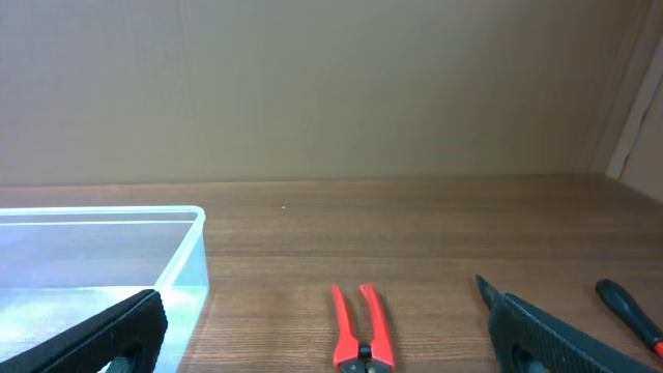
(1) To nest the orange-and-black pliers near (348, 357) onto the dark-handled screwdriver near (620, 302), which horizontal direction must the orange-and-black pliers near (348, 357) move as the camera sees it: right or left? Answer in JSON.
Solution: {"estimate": "right"}
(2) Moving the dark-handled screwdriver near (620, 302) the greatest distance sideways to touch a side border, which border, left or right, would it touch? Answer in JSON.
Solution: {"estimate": "left"}
